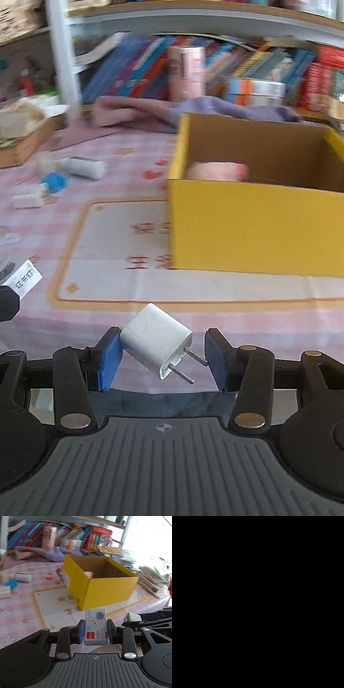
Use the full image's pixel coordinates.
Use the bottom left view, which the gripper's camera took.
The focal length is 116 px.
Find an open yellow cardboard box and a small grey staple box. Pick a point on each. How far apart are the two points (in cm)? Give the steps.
Open yellow cardboard box: at (107, 592), depth ≈ 39.3 cm
Small grey staple box: at (95, 623), depth ≈ 13.2 cm
Gap in the image plane ≈ 5.3 cm
Depth gap = 39.3 − 13.2 = 26.1 cm
Distance = √(gap in the image plane² + depth gap²) = √(5.3² + 26.1²) = 26.6 cm
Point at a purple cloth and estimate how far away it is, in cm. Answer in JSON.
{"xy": [42, 554], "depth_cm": 58.1}
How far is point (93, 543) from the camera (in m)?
0.97
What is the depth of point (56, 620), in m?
0.32
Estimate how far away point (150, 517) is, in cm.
133.6
